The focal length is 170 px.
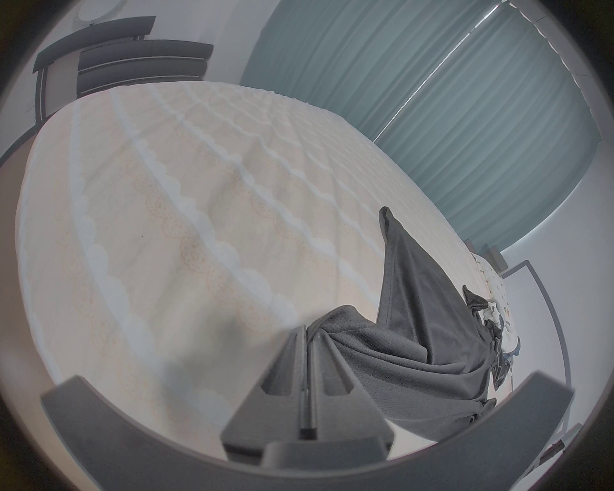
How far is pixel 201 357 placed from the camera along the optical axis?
7.1cm

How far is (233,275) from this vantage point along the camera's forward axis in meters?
0.108

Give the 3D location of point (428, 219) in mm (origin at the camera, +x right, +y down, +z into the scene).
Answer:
(477, -99, 551)

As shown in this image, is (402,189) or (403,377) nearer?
(403,377)

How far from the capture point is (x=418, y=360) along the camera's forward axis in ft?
0.403

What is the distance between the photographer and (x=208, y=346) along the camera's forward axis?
7.6cm

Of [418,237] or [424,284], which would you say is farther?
[418,237]

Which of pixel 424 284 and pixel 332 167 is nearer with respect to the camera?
pixel 424 284

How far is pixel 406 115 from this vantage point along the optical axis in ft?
3.236

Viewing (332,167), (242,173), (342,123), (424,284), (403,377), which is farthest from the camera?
(342,123)

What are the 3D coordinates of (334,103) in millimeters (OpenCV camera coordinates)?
(258, -1256, 1184)

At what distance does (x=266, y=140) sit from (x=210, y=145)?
0.098 metres

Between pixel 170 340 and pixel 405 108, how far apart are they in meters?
1.690

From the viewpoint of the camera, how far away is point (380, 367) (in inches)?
4.20

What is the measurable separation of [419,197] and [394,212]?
0.555 meters

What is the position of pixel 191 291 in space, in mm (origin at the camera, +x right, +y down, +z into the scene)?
(-70, 28, 87)

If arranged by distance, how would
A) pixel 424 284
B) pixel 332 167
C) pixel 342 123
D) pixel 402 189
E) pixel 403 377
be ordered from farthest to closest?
1. pixel 342 123
2. pixel 402 189
3. pixel 332 167
4. pixel 424 284
5. pixel 403 377

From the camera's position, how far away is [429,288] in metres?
0.220

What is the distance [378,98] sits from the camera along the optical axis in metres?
1.009

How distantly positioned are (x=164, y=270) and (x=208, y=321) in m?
0.042

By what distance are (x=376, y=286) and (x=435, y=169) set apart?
60.80 inches

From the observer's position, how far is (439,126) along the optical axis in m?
0.904

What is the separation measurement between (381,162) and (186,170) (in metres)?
0.749
